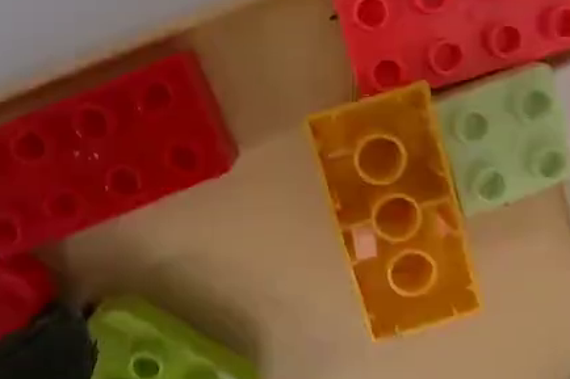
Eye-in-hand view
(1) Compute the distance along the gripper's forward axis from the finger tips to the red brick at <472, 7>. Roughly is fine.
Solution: roughly 3 inches
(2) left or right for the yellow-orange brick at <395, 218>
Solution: right
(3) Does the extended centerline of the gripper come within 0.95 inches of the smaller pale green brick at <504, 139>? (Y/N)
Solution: N
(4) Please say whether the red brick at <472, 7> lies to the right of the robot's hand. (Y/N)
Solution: Y
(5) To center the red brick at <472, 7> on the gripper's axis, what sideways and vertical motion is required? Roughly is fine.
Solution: right: 1 inch, up: 2 inches
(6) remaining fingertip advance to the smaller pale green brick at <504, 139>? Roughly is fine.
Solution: roughly 2 inches
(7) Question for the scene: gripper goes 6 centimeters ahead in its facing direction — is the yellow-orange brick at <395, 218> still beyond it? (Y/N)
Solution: N
